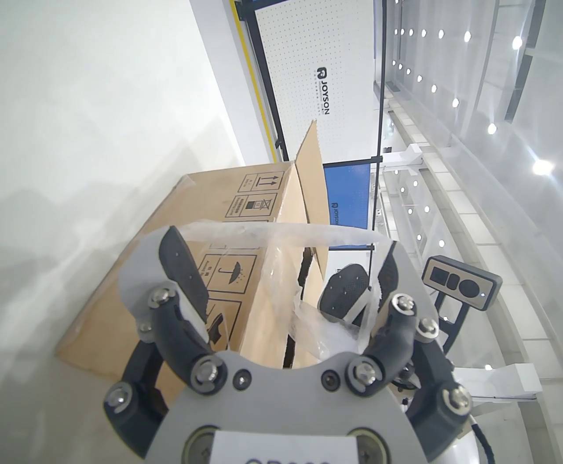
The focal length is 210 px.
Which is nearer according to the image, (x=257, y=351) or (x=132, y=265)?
(x=132, y=265)

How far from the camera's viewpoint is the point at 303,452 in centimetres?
5.1

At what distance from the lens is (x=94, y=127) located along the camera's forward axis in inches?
7.20

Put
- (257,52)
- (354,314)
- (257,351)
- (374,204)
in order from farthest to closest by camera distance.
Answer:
(374,204) → (257,52) → (354,314) → (257,351)

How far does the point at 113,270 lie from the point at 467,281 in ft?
1.143

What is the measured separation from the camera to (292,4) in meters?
1.553

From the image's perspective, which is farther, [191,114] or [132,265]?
[191,114]

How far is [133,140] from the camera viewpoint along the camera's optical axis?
0.721ft

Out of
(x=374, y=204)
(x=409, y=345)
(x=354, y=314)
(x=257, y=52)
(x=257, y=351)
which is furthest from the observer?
(x=374, y=204)

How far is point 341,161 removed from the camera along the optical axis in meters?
2.419

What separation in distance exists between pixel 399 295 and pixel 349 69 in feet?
7.588

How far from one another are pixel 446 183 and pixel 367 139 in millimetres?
5940

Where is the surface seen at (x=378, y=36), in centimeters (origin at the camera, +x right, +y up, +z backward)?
(75.4, 164.9, -166.0)

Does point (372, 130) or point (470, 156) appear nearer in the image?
point (372, 130)

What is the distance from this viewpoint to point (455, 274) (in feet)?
0.706

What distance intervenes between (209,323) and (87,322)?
0.368ft

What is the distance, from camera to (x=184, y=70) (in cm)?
29.0

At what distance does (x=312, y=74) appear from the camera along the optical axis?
73.87 inches

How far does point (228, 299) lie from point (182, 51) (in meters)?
0.356

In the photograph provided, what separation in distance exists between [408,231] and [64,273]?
8.023 metres

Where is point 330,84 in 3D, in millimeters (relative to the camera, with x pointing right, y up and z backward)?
(398, 1376, -1913)

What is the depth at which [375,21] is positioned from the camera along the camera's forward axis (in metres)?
1.552

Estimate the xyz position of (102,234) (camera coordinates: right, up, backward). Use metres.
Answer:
(-0.174, -0.003, -0.189)
